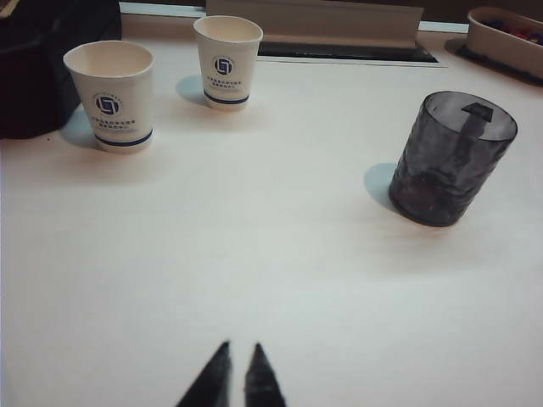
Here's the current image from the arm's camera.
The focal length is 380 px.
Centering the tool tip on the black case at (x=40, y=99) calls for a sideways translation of 8.6 inches to the left.
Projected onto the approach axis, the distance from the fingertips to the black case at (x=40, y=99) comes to 11.9 inches.
